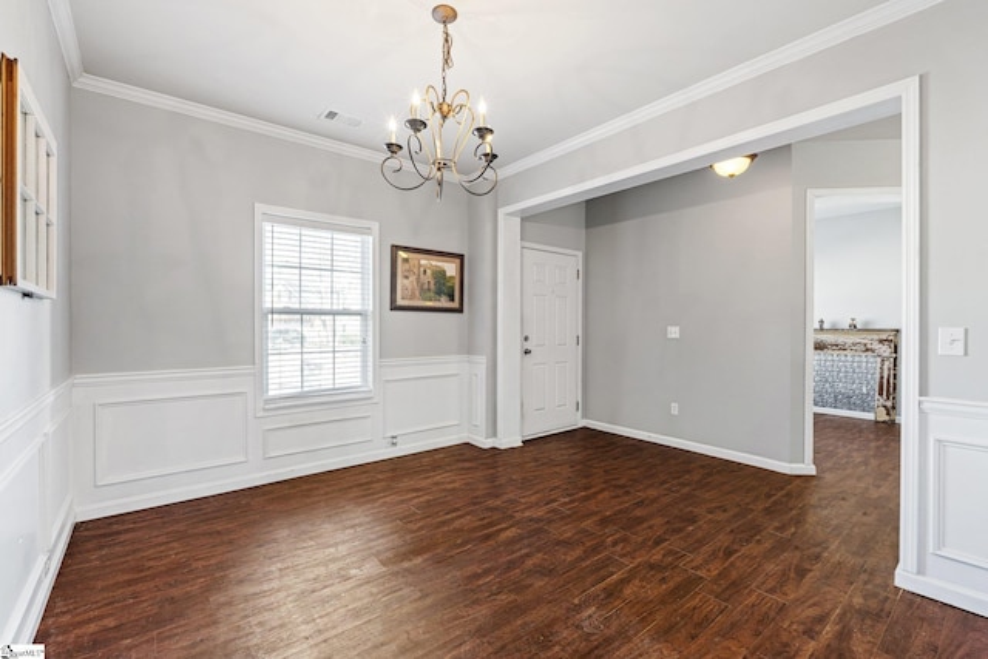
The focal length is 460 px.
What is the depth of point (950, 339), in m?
2.09
